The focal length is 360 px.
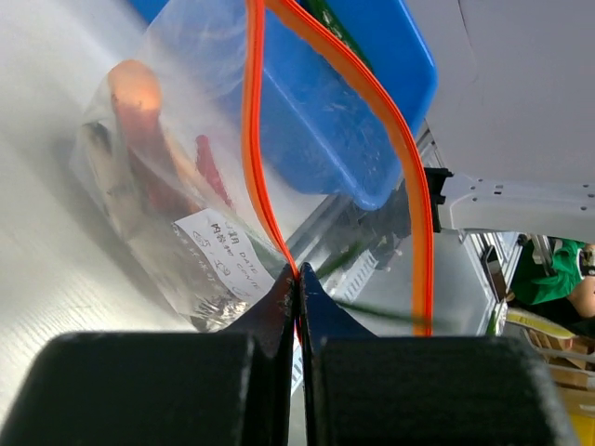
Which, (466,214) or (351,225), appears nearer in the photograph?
(466,214)

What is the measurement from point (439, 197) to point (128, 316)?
388 millimetres

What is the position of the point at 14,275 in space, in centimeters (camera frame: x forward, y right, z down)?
(29.5, -23.5, 4.1)

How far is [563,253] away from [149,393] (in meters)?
1.52

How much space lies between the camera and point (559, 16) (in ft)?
1.80

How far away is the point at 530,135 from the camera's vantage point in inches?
26.69

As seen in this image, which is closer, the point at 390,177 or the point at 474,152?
the point at 390,177

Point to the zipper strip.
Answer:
(256, 139)

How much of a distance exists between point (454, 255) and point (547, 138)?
293 mm

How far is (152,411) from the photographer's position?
0.03 meters

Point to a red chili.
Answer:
(211, 169)

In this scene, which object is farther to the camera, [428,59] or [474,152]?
[474,152]

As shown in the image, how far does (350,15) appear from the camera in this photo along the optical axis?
0.55 metres

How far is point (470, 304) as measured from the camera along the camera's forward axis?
0.85 metres

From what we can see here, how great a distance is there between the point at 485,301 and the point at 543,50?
0.58 meters

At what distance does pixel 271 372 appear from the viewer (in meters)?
0.05

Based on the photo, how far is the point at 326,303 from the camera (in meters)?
0.10

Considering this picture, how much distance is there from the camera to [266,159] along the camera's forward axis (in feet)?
1.52

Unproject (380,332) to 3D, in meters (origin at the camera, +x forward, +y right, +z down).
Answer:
(0.611, 0.135, 0.179)
